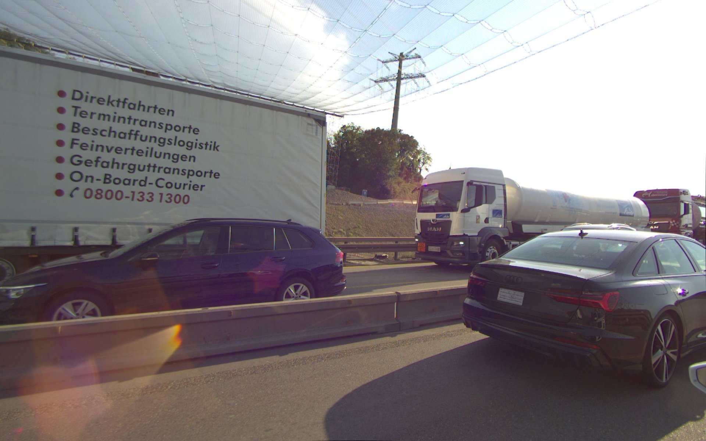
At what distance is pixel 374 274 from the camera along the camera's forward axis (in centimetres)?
997

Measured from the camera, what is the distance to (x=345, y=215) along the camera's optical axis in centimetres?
7674

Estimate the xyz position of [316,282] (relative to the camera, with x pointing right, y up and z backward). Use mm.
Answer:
(-628, -904, -5744)

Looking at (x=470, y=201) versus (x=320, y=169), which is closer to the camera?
(x=320, y=169)

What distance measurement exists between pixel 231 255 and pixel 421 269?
293 inches

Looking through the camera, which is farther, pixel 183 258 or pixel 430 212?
pixel 430 212

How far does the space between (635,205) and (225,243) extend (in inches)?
802

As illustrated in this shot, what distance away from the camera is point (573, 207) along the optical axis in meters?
14.7

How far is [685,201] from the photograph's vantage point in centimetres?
2261

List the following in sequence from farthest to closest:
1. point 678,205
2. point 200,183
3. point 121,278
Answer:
point 678,205, point 200,183, point 121,278

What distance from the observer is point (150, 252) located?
15.3ft

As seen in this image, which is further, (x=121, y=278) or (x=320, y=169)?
(x=320, y=169)

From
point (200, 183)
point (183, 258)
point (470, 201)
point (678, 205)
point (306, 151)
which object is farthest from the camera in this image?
point (678, 205)

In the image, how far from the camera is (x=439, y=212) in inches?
458

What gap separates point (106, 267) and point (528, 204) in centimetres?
1308

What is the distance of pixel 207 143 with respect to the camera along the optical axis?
7.34 meters

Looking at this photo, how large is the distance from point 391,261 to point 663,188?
18.2 meters

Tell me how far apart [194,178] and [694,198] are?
94.7ft

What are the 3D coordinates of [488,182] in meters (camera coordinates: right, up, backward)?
(4.37, 1.27, -11.88)

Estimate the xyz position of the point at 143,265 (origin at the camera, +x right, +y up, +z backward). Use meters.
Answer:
(-2.65, -0.51, -4.52)

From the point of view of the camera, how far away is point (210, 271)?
4869mm

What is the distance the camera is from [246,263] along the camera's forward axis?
16.9 ft

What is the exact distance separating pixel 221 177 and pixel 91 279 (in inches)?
144
